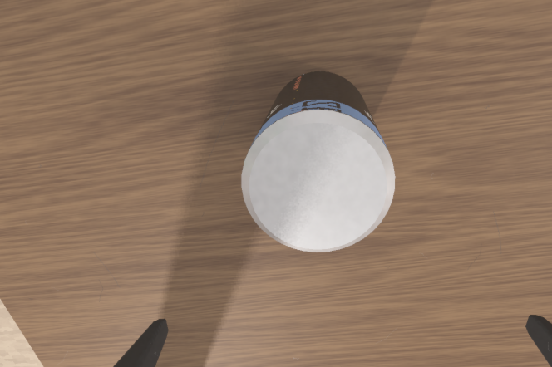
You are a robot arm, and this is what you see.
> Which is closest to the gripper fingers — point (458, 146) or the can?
can
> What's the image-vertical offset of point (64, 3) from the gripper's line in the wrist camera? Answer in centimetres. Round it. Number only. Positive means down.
-7
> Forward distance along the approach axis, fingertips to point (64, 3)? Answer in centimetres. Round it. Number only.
21
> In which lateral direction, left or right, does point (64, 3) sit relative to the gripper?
left
